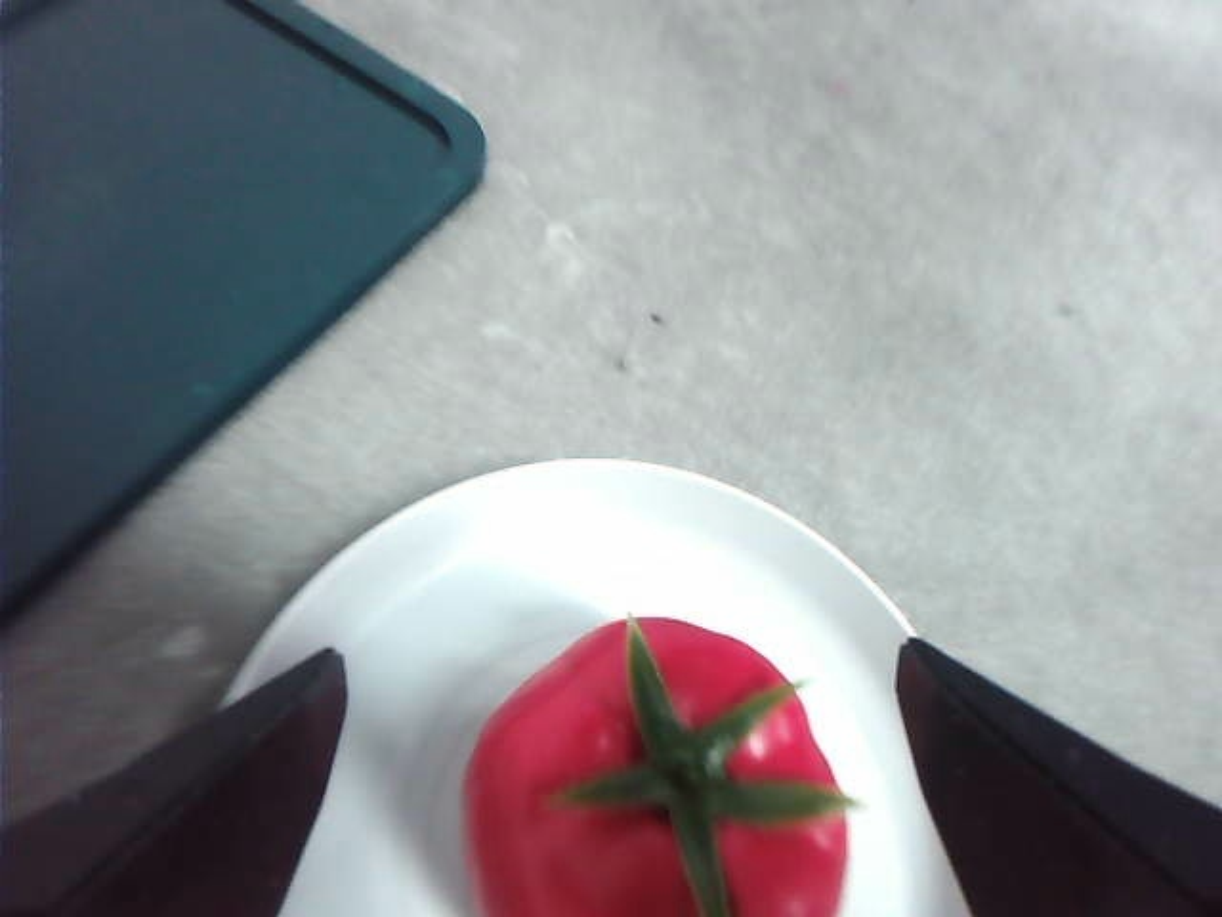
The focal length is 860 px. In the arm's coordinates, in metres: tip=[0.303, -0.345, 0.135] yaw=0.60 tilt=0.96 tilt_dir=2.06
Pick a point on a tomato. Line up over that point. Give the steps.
Tomato: at (652, 778)
Spot straight below the gripper: (594, 757)
Gap right in the image: about 0.010 m
Gap up in the image: about -0.005 m
Image right, in the arm's axes = (cos(yaw), sin(yaw)) = (cos(0.60), sin(0.60)) = (0.825, 0.565)
Image up, in the arm's axes = (-sin(yaw), cos(yaw)) = (-0.565, 0.825)
Move = gap right * image right + gap up * image up = 0.010 * (0.825, 0.565) + (-0.005) * (-0.565, 0.825) = (0.011, 0.002) m
Goal = tip + move = (0.303, -0.345) + (0.011, 0.002) = (0.314, -0.343) m
Distance to move = sqrt(0.011^2 + 0.002^2) = 0.011 m
Already lined up (within 0.02 m)? 0.011 < 0.02, so yes
